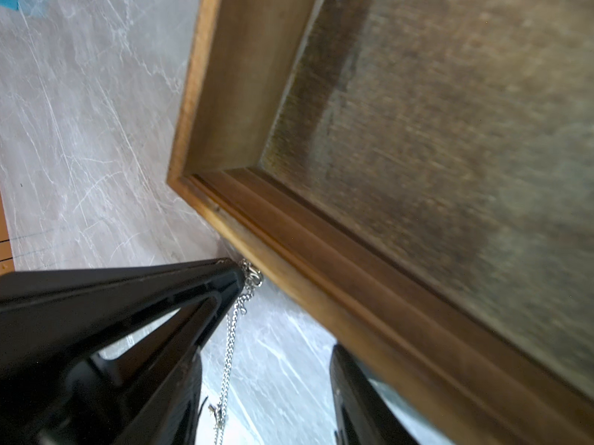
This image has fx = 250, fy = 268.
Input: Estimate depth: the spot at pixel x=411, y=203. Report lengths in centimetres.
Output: Roughly 7.6 centimetres
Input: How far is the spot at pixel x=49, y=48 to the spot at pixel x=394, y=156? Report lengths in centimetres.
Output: Roughly 24.6 centimetres
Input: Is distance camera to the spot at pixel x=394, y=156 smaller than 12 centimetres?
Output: Yes
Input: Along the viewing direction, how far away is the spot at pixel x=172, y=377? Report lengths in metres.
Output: Roughly 0.074 metres
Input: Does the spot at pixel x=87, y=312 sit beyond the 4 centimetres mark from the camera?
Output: Yes
